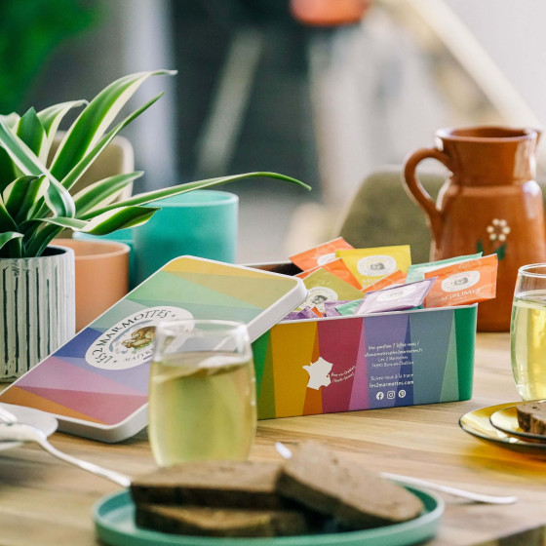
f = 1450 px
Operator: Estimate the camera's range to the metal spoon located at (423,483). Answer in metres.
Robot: 0.985 metres.
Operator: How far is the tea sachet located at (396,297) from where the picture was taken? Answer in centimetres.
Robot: 123.6 centimetres.
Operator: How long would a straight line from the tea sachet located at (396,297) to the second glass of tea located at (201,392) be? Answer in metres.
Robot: 0.311 metres.
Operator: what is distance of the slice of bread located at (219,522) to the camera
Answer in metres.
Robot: 0.880 metres.
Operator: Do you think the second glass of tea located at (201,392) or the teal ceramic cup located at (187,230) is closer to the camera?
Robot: The second glass of tea.
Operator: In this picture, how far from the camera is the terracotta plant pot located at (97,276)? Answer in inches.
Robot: 54.1 inches.
